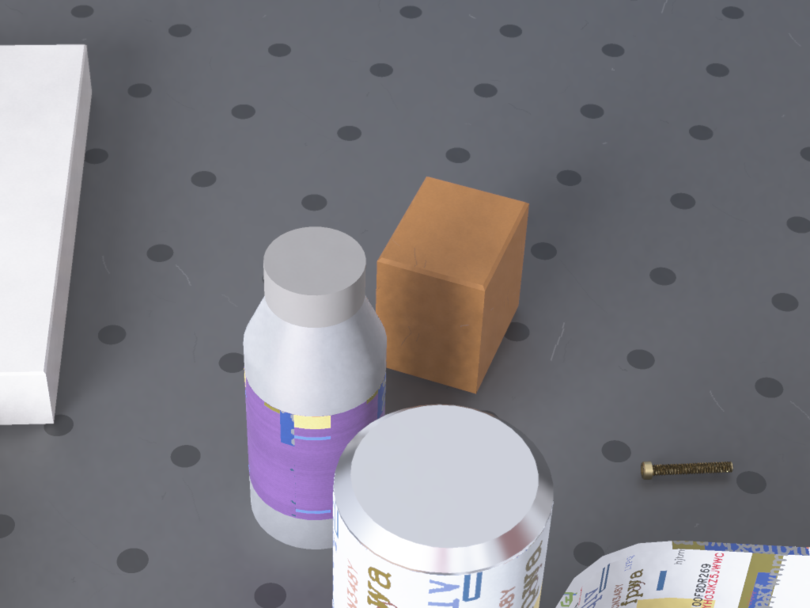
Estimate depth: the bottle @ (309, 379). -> 51 centimeters
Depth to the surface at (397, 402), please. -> 62 centimeters
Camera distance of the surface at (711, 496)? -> 59 centimeters
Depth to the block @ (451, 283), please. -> 59 centimeters
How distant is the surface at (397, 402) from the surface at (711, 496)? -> 11 centimeters
